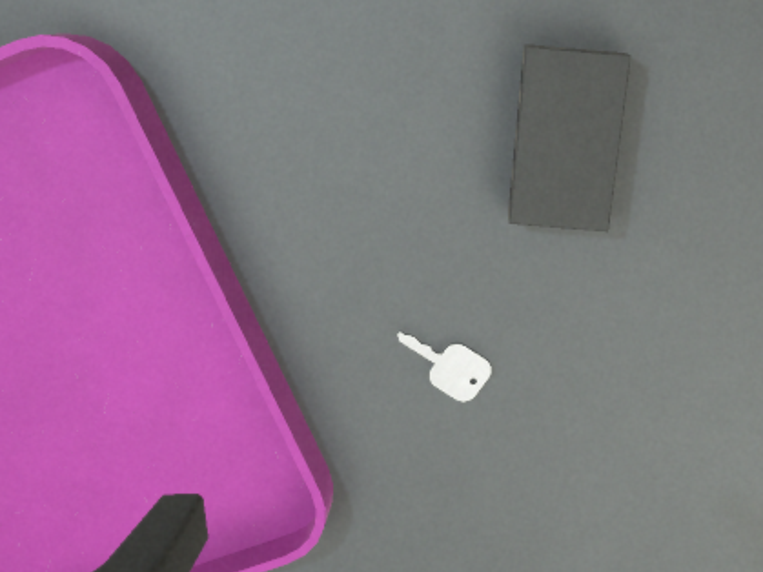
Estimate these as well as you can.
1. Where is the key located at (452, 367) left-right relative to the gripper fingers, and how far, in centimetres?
2.2 cm to the left
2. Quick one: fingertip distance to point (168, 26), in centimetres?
34.7 cm
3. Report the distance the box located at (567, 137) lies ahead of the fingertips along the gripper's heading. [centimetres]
27.8 cm
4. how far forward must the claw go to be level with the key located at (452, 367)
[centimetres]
29.7 cm
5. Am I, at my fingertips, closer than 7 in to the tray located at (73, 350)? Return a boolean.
false
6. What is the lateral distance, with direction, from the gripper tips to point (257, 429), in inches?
5.1 in to the left
